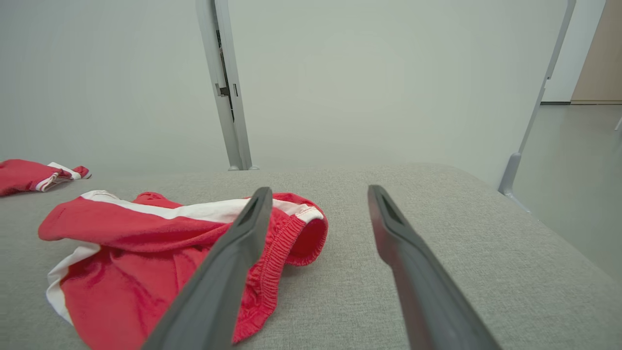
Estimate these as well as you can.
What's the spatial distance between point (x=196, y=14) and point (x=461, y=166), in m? approximately 0.966 m
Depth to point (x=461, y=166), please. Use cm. approximately 85.7 cm
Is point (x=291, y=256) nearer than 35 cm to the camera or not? yes
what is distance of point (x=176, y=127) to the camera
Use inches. approximately 29.2 in
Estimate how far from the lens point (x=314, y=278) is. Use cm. approximately 24.4 cm
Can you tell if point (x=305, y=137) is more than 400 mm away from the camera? yes
